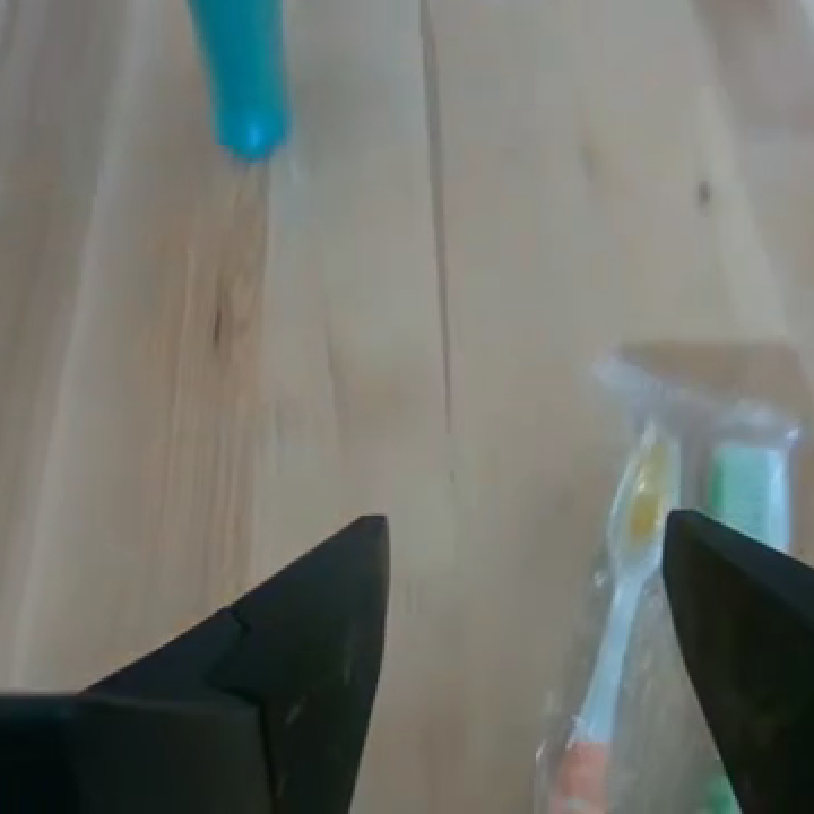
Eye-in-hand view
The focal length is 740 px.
Input: Are my fingertips within 8.1 cm of the toothbrush seen at (x=647, y=496)?
Output: Yep.
